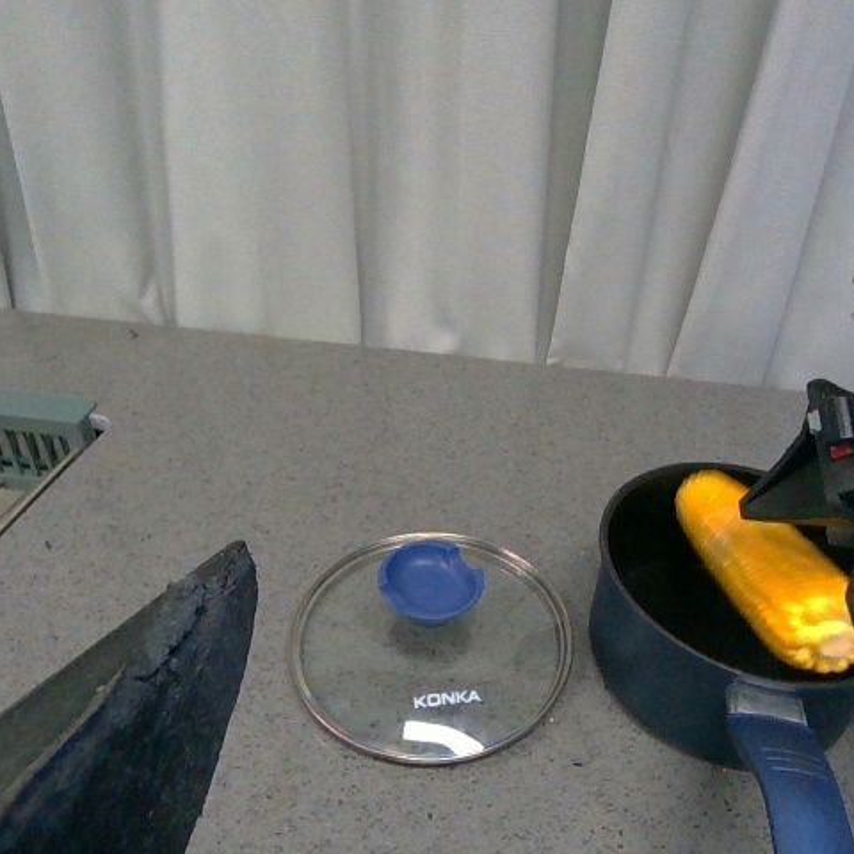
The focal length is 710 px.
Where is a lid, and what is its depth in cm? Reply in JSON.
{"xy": [433, 641], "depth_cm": 42.5}
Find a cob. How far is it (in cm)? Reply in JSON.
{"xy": [785, 586], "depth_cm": 33.3}
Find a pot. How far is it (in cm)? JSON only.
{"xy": [678, 653], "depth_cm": 33.2}
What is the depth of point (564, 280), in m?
0.67
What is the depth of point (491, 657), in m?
0.42
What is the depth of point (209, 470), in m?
0.56
